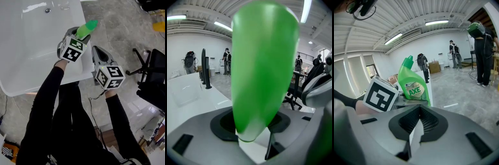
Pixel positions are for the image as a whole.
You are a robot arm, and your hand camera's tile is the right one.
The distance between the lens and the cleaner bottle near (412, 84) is 14 centimetres.
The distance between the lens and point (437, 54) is 279 centimetres.
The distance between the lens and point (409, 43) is 289 centimetres.
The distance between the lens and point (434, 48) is 268 centimetres.
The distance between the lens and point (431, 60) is 304 centimetres.
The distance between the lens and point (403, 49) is 312 centimetres.
